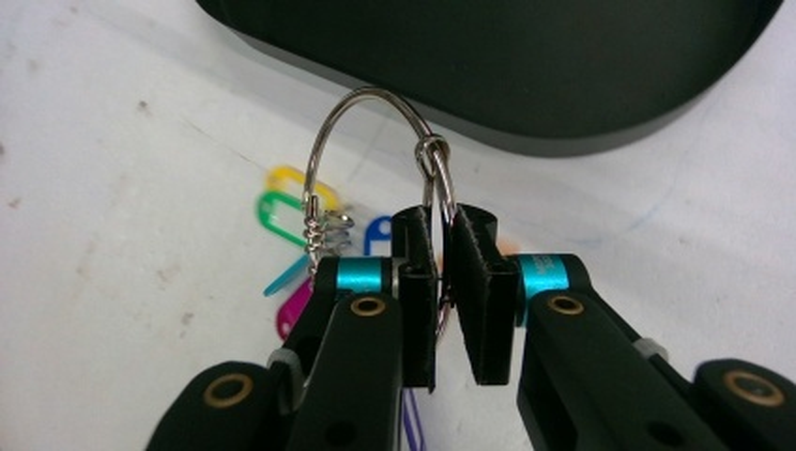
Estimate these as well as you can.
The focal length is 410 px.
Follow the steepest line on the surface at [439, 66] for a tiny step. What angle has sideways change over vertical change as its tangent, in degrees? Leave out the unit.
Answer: 90
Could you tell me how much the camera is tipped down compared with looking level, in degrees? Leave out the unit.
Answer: 70
